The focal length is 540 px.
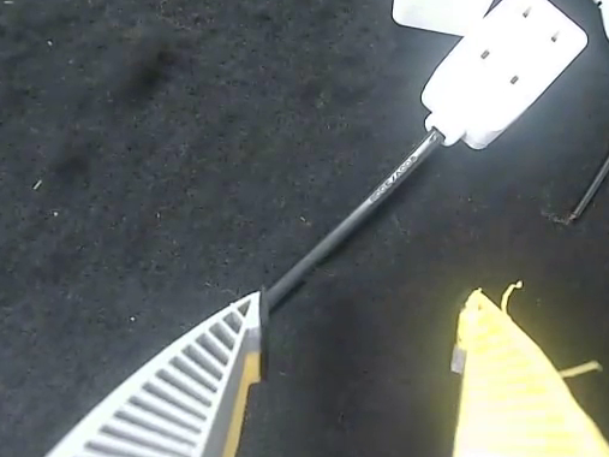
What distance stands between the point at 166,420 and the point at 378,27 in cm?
14.9

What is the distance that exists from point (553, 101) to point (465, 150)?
0.122 feet

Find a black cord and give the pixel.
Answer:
[346, 220]

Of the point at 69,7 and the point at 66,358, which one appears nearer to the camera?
the point at 66,358

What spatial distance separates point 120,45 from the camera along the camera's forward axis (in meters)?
0.18

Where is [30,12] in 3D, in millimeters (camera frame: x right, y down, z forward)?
(-87, -69, 178)

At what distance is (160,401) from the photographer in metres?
0.08

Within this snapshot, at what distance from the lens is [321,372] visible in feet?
0.52

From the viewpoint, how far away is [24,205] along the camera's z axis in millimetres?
163

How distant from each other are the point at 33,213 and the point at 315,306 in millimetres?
87

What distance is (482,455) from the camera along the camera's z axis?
0.08 meters

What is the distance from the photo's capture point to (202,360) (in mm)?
94

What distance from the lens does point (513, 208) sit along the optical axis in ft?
0.57

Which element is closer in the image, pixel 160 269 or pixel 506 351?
pixel 506 351

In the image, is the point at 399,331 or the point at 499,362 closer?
the point at 499,362

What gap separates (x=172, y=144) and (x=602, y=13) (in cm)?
15.3

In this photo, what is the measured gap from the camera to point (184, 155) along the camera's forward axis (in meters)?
0.17

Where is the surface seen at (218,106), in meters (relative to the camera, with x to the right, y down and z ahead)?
(-0.027, -0.039, 0.175)
